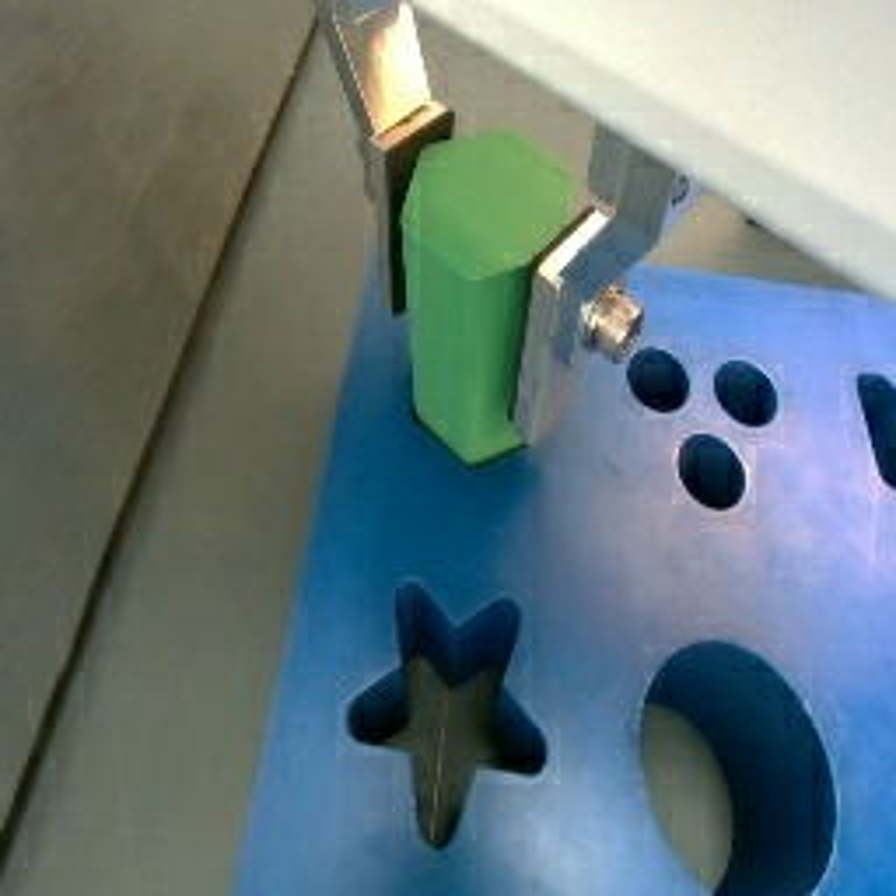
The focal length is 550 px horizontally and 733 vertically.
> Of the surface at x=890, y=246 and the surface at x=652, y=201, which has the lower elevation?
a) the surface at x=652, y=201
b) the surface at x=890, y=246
a
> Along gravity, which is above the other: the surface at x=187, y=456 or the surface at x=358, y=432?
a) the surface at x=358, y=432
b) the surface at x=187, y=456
a
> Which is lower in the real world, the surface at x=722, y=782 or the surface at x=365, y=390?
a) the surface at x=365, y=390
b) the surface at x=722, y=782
b
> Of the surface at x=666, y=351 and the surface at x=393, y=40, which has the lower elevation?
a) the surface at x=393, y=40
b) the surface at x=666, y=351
b
